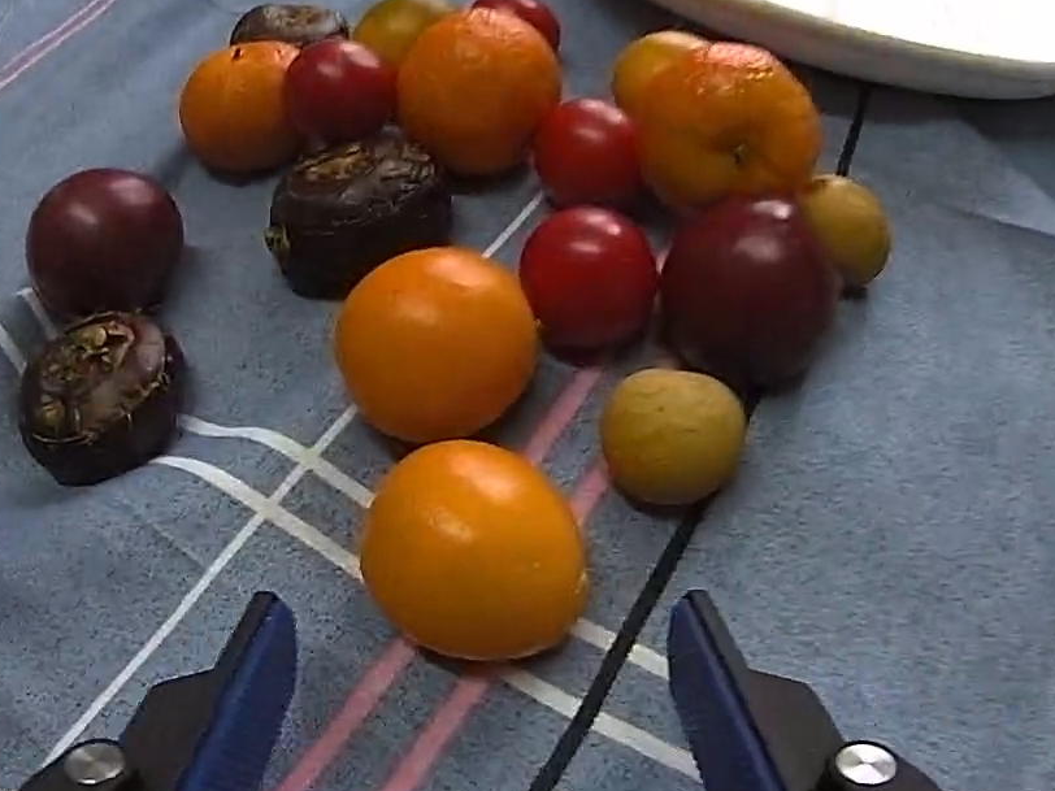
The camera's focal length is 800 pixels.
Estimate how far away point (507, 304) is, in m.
0.148
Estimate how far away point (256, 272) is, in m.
0.199
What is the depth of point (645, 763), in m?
0.121
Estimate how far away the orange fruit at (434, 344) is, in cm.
15.3
